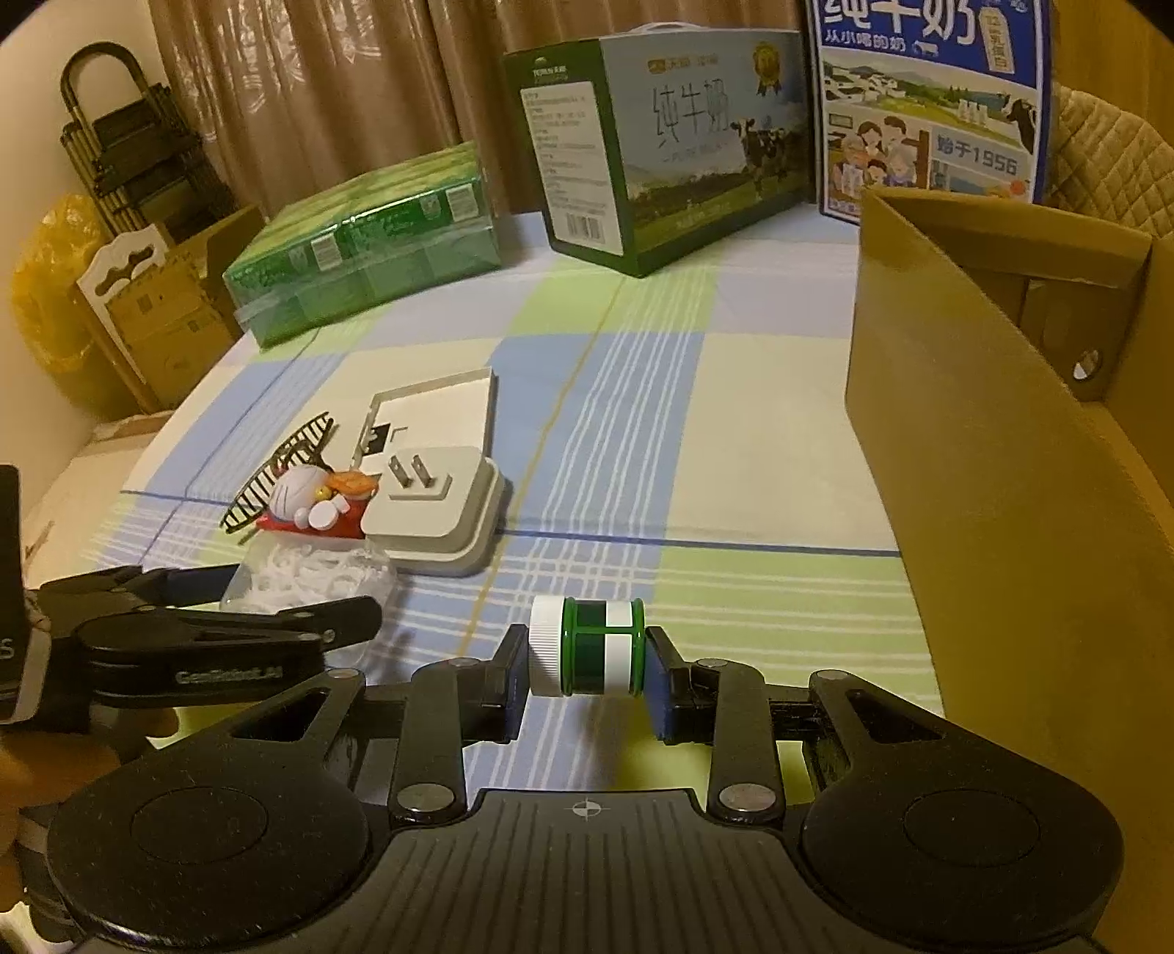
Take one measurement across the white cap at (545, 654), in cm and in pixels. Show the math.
True size ≈ 2.6 cm
Edges: (545, 696), (546, 595)
Size in pixels = √((546 − 545)² + (696 − 595)²) = 101 px
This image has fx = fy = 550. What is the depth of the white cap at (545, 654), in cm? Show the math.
Distance from the camera = focal length × true size / size in pixels = 550 × 2.6 / 101 = 14.2 cm
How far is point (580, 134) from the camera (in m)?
0.351
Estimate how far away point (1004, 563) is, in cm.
12.3
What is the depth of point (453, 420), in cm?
33.2
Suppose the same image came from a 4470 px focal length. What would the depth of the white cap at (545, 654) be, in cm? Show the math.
Distance from the camera = focal length × true size / size in pixels = 4470 × 2.6 / 101 = 115.1 cm
